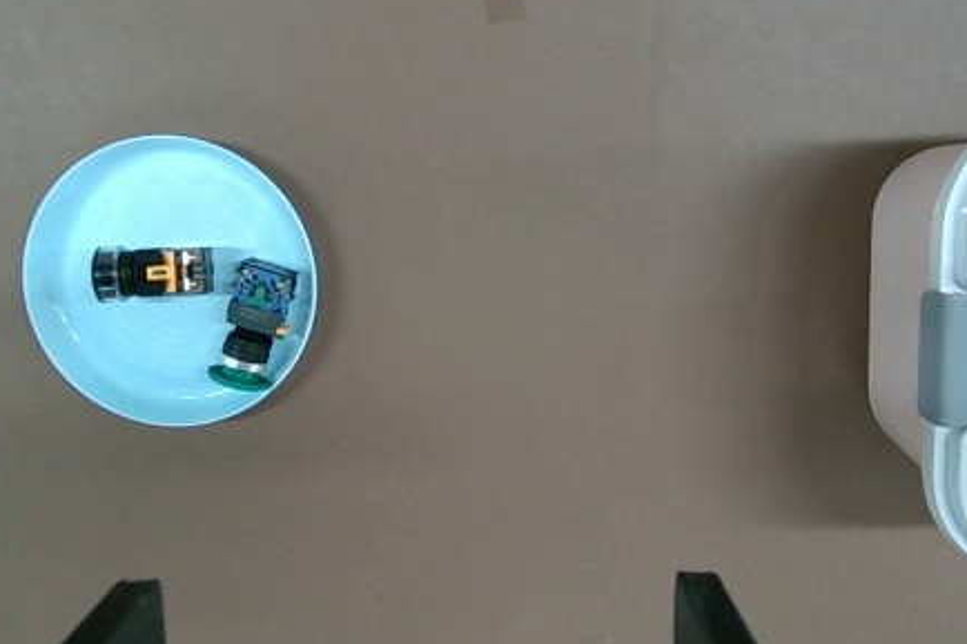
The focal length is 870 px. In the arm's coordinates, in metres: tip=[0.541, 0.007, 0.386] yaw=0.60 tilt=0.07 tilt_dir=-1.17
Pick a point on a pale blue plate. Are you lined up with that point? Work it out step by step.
Pale blue plate: pixel (139, 357)
Spot straight below the gripper: (471, 270)
Offset right in the image ≈ -0.218 m
Offset up in the image ≈ -0.055 m
Image right, in the arm's axes = (cos(yaw), sin(yaw)) = (cos(0.60), sin(0.60)) = (0.825, 0.565)
Image up, in the arm's axes = (-sin(yaw), cos(yaw)) = (-0.565, 0.825)
Move = offset right · image right + offset up · image up = -0.218 · (0.825, 0.565) + (-0.055) · (-0.565, 0.825) = (-0.149, -0.169) m
Target = tip + move = (0.541, 0.007) + (-0.149, -0.169) = (0.392, -0.162) m
Length of the move = √((-0.149)² + (-0.169)²) = 0.225 m
Lined up (within 0.02 m)? 0.225 ≥ 0.02, so no
